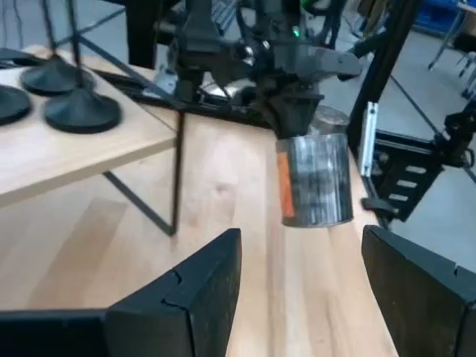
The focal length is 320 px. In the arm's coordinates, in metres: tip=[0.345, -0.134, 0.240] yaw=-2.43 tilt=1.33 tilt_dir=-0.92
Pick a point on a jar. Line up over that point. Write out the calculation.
Jar: at (315, 178)
Spot straight below the gripper: below the image
Error right in the image: about 0.056 m
Error up in the image: about 0.179 m
Image right, in the arm's axes = (cos(yaw), sin(yaw)) = (cos(-2.43), sin(-2.43)) = (-0.757, -0.653)
Image up, in the arm's axes = (-sin(yaw), cos(yaw)) = (0.653, -0.757)
Move = error right * image right + error up * image up = 0.056 * (-0.757, -0.653) + 0.179 * (0.653, -0.757) = (0.074, -0.172) m
Target = tip + move = (0.345, -0.134) + (0.074, -0.172) = (0.419, -0.306) m
Distance to move = sqrt(0.074^2 + (-0.172)^2) = 0.187 m
Already lined up (within 0.02 m)? 0.187 >= 0.02, so no
